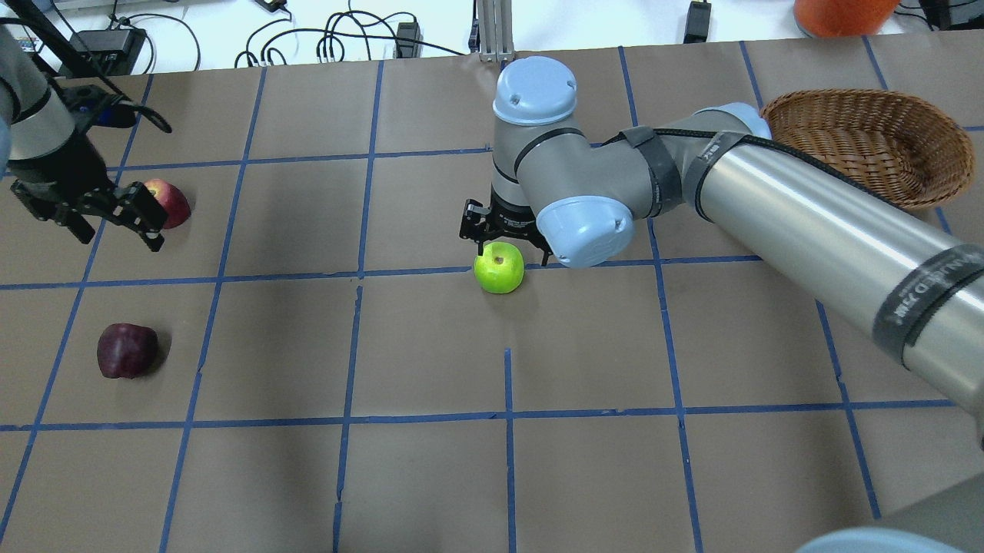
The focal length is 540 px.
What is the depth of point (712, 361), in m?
0.801
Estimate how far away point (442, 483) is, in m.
0.749
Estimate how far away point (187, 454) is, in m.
0.793
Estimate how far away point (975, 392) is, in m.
0.271
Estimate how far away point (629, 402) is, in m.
0.785
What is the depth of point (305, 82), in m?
1.085
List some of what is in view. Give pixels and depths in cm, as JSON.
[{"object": "dark purple apple", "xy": [125, 349], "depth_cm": 79.0}, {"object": "aluminium frame post", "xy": [496, 41], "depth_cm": 102.6}, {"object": "black power adapter", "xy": [697, 23], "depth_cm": 115.7}, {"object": "black power brick", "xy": [405, 49], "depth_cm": 116.8}]
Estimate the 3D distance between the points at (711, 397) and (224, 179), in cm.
91.1
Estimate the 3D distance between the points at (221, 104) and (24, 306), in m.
0.495
